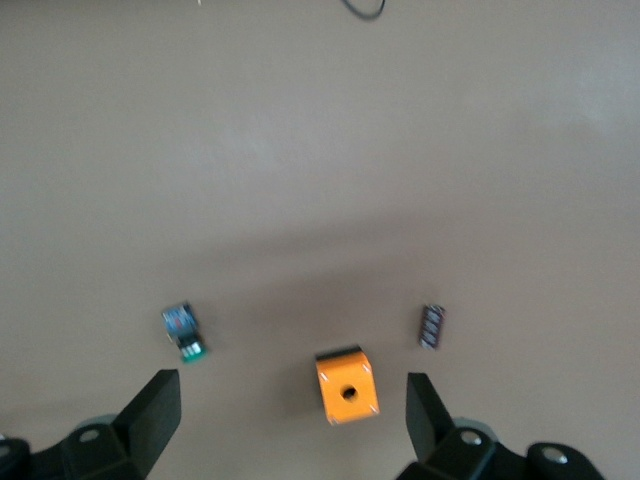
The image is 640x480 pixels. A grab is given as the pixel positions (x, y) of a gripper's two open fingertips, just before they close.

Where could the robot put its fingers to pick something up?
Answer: [[315, 389], [375, 375]]

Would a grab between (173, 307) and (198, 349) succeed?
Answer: No

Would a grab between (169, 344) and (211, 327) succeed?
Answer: Yes

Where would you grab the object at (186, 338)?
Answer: [[161, 334], [210, 323]]

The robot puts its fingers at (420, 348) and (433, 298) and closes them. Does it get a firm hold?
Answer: Yes

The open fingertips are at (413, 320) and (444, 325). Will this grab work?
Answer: Yes

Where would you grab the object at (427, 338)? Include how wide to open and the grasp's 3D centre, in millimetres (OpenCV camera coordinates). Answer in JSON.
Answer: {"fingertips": [[409, 318], [448, 327]], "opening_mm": 65, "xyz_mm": [164, 126, 594]}

